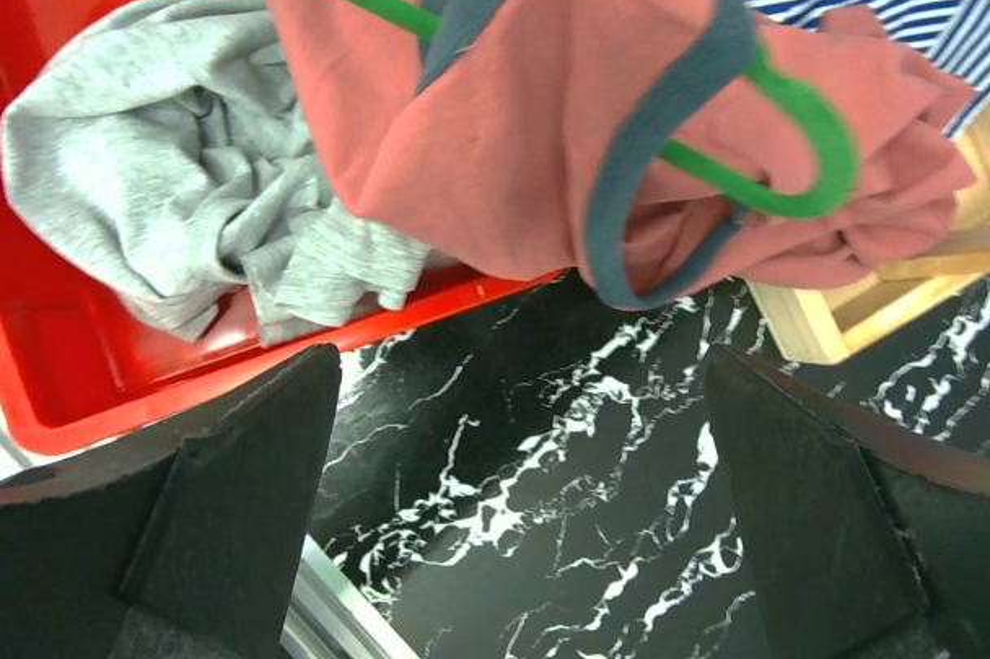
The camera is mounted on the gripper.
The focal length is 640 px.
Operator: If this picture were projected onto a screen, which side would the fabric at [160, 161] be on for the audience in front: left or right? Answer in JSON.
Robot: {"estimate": "left"}
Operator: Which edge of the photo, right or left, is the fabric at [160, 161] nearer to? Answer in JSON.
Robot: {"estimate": "left"}
